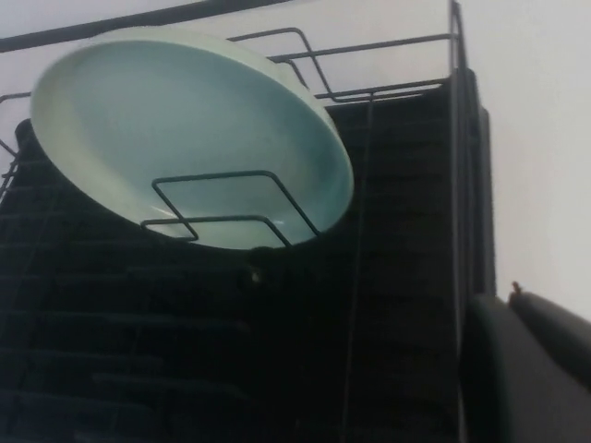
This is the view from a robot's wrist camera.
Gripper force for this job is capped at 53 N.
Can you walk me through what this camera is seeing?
A pale, round dish is propped at a tilt in a dark wire rack. Below it the rack is mostly in deep shadow, with a plain light background behind. A blurry dark shape pokes in at the lower right edge.
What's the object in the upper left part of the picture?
A pale plate or shallow dish
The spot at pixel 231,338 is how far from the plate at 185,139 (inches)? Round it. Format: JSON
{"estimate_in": 5}
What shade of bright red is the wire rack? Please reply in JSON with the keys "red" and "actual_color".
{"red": false, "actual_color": "black"}
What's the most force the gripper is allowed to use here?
53 N
